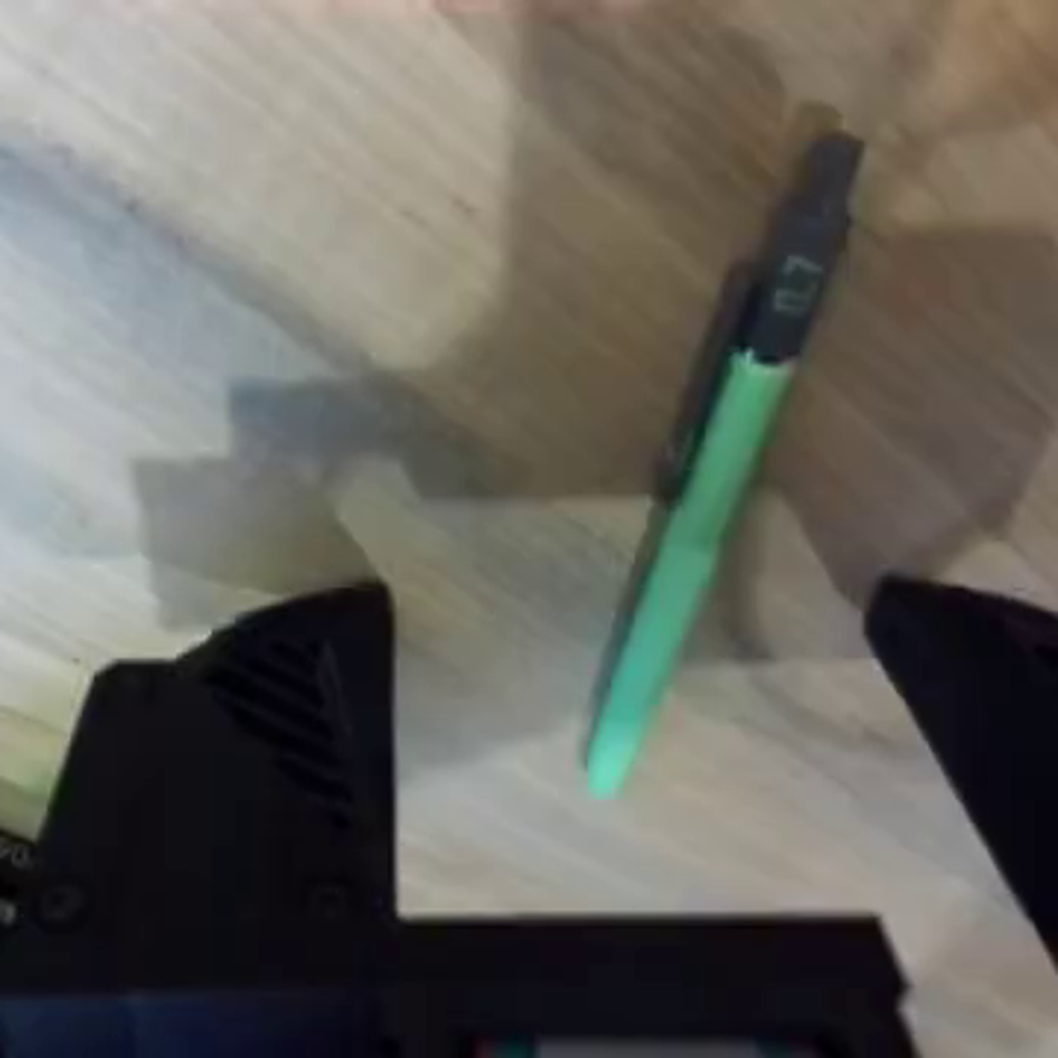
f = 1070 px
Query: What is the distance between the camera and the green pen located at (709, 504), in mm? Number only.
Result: 187
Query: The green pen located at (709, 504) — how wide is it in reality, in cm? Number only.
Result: 1.5
